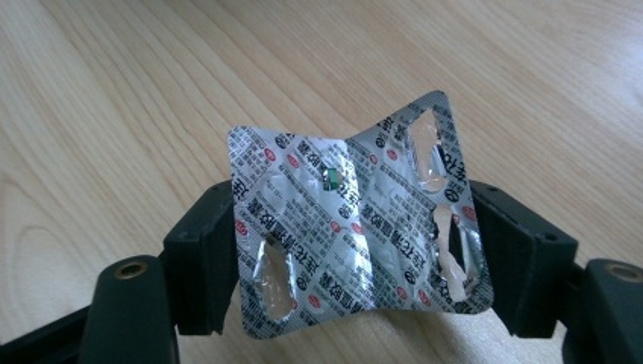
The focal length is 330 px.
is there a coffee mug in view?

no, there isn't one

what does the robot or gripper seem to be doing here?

it seems to be picking up or holding a silver printed packet between its two black fingers.

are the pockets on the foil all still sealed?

no, several of them have been torn open.

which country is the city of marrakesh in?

marrakesh is in morocco.

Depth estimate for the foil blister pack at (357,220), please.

8.9 cm

